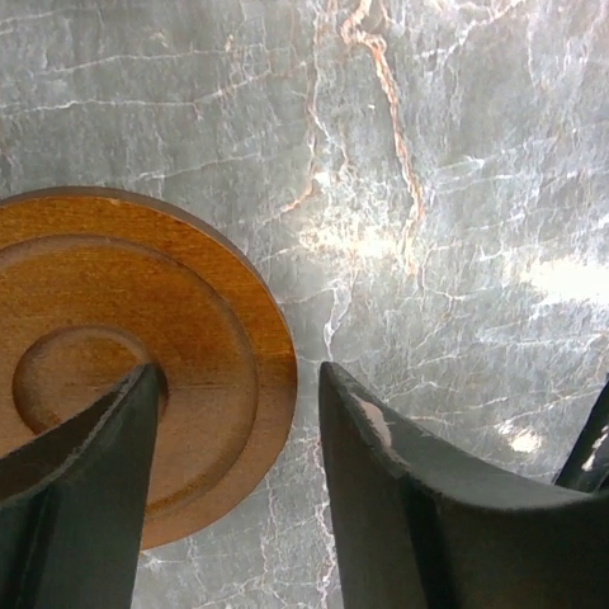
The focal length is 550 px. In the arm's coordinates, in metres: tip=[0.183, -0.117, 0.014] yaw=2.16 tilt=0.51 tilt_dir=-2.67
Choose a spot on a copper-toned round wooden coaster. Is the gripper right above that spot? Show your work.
Copper-toned round wooden coaster: at (83, 282)
Spot straight below the gripper: (236, 374)
Offset right in the picture ~ -0.037 m
Offset up in the picture ~ 0.029 m
Picture right, in the arm's axes = (cos(yaw), sin(yaw)) = (cos(2.16), sin(2.16)) = (-0.556, 0.831)
Picture up, in the arm's axes = (-sin(yaw), cos(yaw)) = (-0.831, -0.556)
Move = offset right * picture right + offset up * picture up = -0.037 * (-0.556, 0.831) + 0.029 * (-0.831, -0.556) = (-0.004, -0.047) m
Goal = tip + move = (0.183, -0.117) + (-0.004, -0.047) = (0.179, -0.164) m
Length of the move = sqrt((-0.004)**2 + (-0.047)**2) = 0.047 m
Lined up (within 0.02 m)? 0.047 >= 0.02, so no
